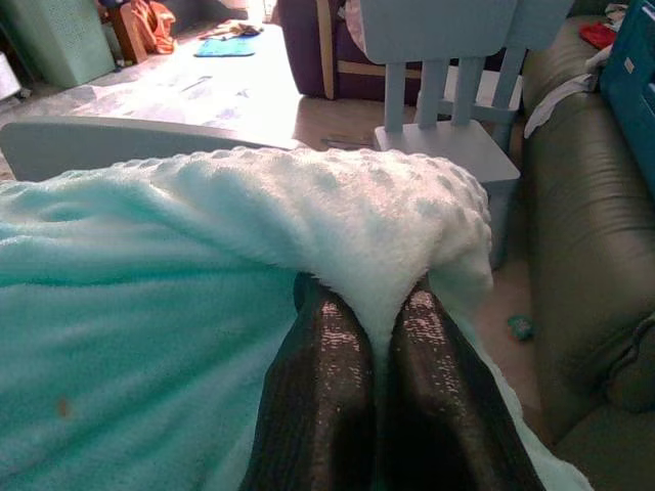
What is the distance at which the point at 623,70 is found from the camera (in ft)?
2.35

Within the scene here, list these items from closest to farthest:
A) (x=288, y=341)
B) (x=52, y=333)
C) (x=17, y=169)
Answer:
(x=288, y=341), (x=52, y=333), (x=17, y=169)

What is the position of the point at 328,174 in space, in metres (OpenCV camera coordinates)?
(0.000, -0.017, 0.103)

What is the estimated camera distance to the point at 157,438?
3.48 inches

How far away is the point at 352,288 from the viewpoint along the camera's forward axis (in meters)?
0.07

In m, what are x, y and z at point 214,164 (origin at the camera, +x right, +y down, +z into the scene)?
(-0.031, -0.021, 0.112)

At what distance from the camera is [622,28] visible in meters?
0.74

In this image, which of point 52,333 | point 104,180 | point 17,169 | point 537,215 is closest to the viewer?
point 52,333

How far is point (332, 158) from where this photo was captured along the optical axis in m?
0.12

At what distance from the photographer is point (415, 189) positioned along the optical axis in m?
0.11

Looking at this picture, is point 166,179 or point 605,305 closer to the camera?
point 166,179

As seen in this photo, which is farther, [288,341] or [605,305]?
[605,305]

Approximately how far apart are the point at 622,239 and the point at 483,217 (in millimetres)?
504

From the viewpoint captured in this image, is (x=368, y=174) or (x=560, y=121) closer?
(x=368, y=174)

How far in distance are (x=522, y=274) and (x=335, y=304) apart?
102.2cm

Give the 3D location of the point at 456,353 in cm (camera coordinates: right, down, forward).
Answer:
(2.0, 1.7, 6.4)

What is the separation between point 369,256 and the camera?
7.6cm

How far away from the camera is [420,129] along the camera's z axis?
1.01 meters

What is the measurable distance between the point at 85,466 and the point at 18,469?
0.01 m

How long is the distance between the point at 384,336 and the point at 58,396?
0.07 metres

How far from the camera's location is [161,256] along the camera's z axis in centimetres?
10.2

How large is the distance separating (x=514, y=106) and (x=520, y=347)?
23.87 inches
